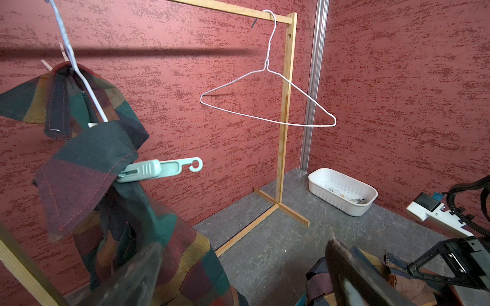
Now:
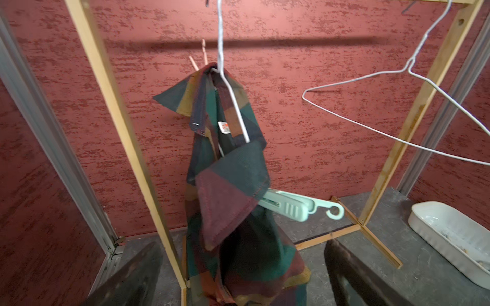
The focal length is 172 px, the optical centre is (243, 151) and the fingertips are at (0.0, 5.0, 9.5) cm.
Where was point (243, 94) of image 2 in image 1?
[118, 94]
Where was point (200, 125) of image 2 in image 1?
[62, 131]
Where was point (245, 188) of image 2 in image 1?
[98, 166]
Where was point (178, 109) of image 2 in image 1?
[27, 117]
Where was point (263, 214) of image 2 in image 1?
[132, 190]
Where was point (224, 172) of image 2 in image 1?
[71, 155]
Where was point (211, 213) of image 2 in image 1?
[58, 204]
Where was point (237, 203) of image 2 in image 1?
[91, 184]
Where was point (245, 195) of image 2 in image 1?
[100, 172]
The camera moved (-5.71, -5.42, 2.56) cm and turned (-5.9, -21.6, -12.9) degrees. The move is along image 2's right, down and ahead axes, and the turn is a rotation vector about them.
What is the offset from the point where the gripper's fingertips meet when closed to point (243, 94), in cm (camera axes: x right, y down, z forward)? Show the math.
Match in image 1: (118, 94)
Lens distortion: small
Without the rotation = (118, 94) rotated by (5.9, 21.6, 12.9) degrees = (210, 67)
Shift in x = 210 − 243 = -33 px
Pixels from centre = 210 − 243 = -33 px
Depth = (focal length × move right − pixels from centre × move ahead) ÷ shift = (172 × (-5.71) − (-33) × 2.56) ÷ (-33) = (-982.12 − (-84.48)) ÷ (-33) = -897.64 ÷ (-33) = 27.2 cm
Right of the camera ≈ 0.0 cm
Down from the camera ≈ -8.5 cm
Offset = (right, down, depth) − fingertips = (0.0, -8.5, 27.2) − (0.0, 5.0, 9.5) = (0.0, -13.5, 17.7) cm
Between the fingers? no
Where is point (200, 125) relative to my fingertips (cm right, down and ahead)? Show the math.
Match in image 1: (62, 131)
Lens distortion: small
Without the rotation = (62, 131) rotated by (5.9, 21.6, 12.9) degrees = (169, 95)
Shift in x = 169 − 200 = -31 px
Pixels from centre = 169 − 243 = -74 px
Depth = (focal length × move right − pixels from centre × move ahead) ÷ shift = (172 × (-5.71) − (-74) × 2.56) ÷ (-31) = (-982.12 − (-189.44)) ÷ (-31) = -792.68 ÷ (-31) = 25.6 cm
Right of the camera ≈ -6.4 cm
Down from the camera ≈ -3.6 cm
Offset = (right, down, depth) − fingertips = (-6.4, -3.6, 25.6) − (0.0, 5.0, 9.5) = (-6.4, -8.6, 16.1) cm
Between the fingers? no
